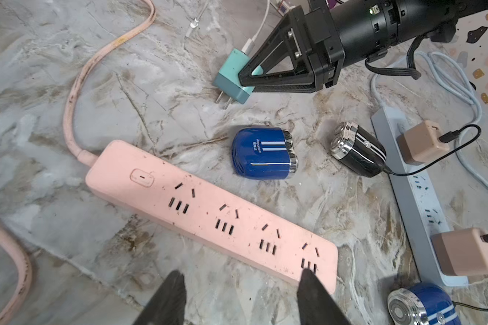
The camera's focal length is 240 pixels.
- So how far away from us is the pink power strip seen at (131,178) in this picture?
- 19.5 centimetres
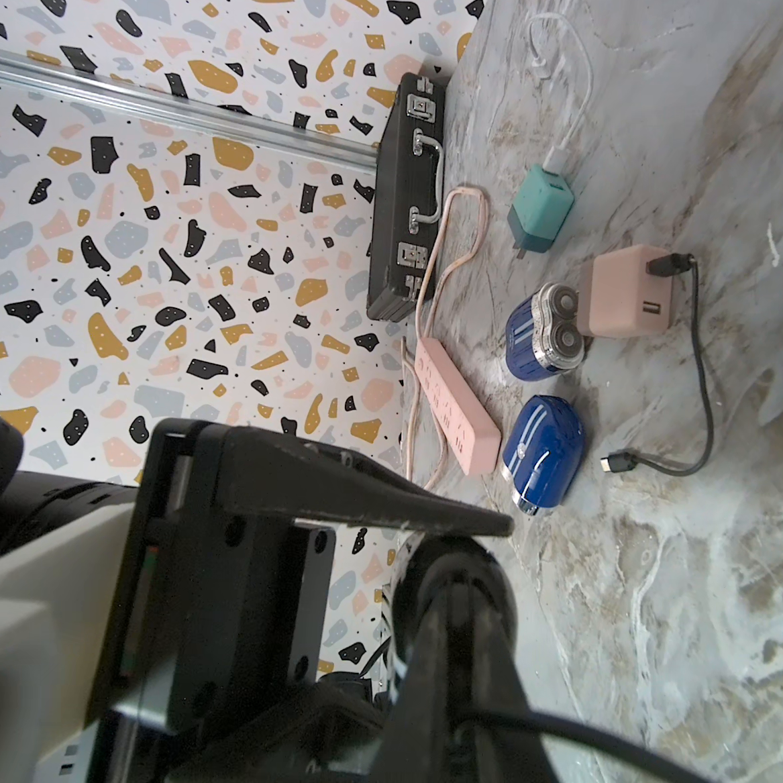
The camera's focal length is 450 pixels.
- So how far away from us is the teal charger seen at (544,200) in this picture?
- 31.4 centimetres
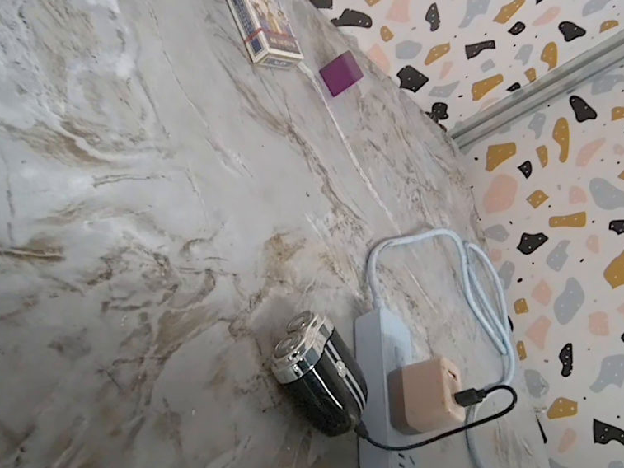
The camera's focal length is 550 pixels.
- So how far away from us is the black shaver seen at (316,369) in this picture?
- 33.6 centimetres
